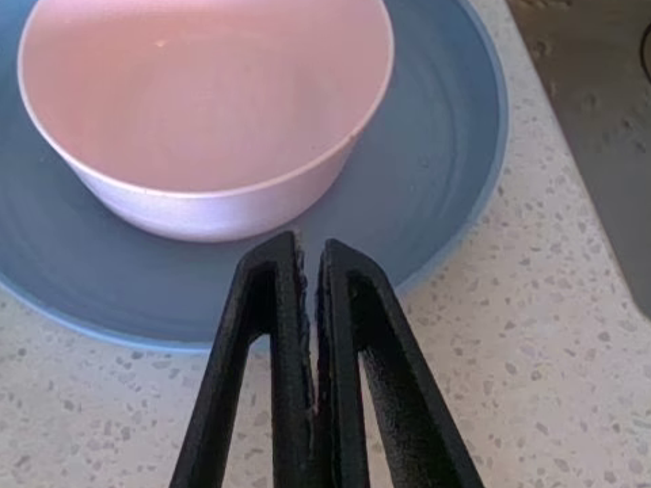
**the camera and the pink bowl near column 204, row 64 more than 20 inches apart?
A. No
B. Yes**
A. No

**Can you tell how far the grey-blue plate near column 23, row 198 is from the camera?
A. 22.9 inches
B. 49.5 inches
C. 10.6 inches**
C. 10.6 inches

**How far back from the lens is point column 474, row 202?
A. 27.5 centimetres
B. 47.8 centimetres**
A. 27.5 centimetres

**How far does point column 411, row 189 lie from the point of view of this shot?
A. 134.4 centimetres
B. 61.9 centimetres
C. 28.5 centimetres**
C. 28.5 centimetres

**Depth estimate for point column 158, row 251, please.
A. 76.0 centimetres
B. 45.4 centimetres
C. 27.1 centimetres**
C. 27.1 centimetres

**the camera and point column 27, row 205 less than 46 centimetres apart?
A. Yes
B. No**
A. Yes

